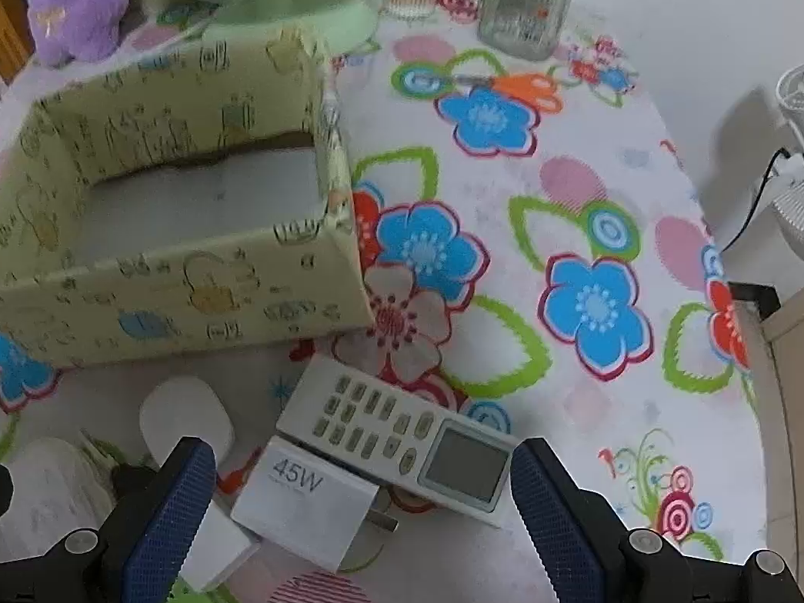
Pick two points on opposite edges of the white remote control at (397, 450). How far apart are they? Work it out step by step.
Real span ≈ 4.6 cm
Edges: (382, 485), (420, 397)
Apparent span = √((420 - 382)² + (485 - 397)²) = 96 px
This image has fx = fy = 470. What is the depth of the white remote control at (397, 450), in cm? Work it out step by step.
Depth = focal length · real span / apparent span = 470 · 4.6 / 96 = 22.5 cm
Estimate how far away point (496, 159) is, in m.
0.320
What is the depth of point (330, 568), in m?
0.192
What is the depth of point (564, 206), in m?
0.303
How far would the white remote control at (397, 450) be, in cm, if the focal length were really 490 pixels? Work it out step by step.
Depth = focal length · real span / apparent span = 490 · 4.6 / 96 = 23.5 cm
